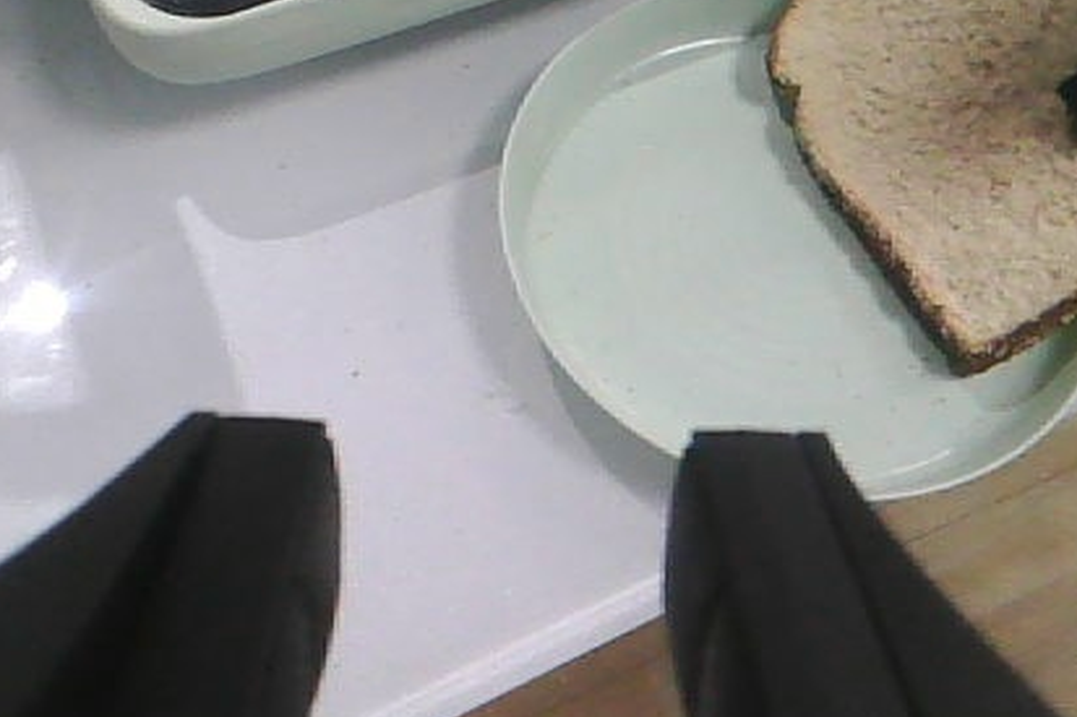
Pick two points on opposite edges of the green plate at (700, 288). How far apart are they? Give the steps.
Physical span ≈ 17.7 cm
Edge pixels: (561, 52), (962, 481)
Span in the image = √((962 - 561)² + (481 - 52)²) = 587 px
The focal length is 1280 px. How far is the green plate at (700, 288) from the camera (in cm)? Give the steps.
Distance = focal length · physical span / span in the image = 1280 · 17.7 / 587 = 38.6 cm
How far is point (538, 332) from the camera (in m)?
0.363
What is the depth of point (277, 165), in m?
0.417
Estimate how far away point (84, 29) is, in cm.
44.2
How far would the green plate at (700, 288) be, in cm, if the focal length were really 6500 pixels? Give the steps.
Distance = focal length · physical span / span in the image = 6500 · 17.7 / 587 = 196.0 cm
